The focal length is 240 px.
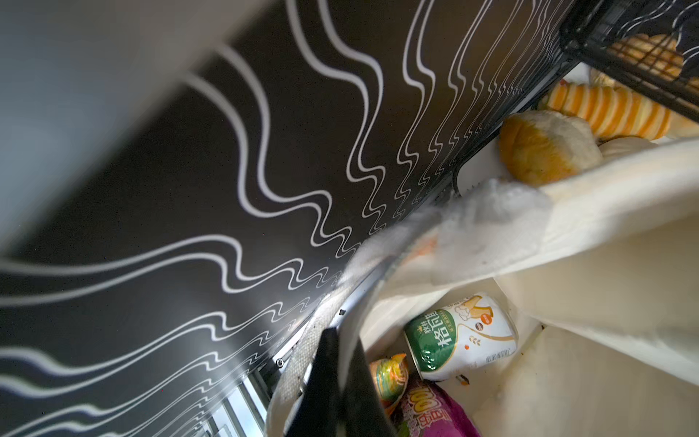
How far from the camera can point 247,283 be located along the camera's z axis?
12.9cm

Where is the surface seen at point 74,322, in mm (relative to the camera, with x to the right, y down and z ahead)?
(-72, 30, 65)

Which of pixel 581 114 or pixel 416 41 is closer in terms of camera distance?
pixel 416 41

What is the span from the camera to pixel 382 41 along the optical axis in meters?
0.082

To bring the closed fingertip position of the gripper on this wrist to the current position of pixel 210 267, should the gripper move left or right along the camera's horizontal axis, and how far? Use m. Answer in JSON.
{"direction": "left", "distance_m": 0.051}

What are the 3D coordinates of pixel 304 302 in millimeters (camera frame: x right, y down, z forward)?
(-44, 103, 275)

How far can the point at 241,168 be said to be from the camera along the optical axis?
7.3 centimetres

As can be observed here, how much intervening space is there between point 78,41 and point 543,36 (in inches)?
14.24

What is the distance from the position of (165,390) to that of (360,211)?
163mm

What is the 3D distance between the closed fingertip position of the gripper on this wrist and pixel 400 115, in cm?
10.6

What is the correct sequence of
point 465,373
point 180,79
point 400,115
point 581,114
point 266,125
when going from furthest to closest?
point 581,114
point 465,373
point 400,115
point 266,125
point 180,79

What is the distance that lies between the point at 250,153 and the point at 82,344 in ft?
0.240

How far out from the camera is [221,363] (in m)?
0.197

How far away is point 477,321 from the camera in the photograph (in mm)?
247

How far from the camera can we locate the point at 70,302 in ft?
0.199

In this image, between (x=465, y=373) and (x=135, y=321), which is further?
(x=465, y=373)

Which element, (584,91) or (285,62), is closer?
(285,62)

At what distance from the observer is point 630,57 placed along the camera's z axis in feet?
1.118

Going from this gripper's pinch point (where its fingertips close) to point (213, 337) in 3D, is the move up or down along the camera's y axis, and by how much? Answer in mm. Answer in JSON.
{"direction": "down", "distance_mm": 23}

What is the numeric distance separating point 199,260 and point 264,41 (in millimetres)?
70

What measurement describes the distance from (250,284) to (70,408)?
0.072m

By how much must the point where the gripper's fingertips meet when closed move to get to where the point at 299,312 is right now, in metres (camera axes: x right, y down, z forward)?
(-0.052, 0.070, 0.199)

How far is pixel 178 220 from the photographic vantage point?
0.069m

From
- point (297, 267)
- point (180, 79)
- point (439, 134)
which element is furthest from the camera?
point (439, 134)

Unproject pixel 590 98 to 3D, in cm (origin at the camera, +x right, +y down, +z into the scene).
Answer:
(34.3, -13.6, 33.7)

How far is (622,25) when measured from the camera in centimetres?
35.5

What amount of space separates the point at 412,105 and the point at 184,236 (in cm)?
11.9
